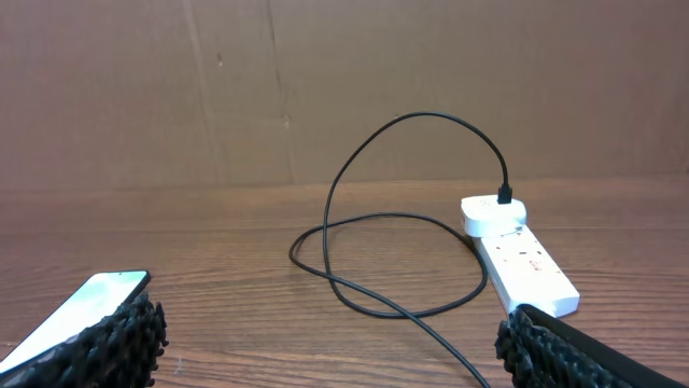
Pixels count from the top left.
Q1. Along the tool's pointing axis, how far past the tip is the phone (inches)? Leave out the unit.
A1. 9.6

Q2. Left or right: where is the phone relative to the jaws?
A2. left

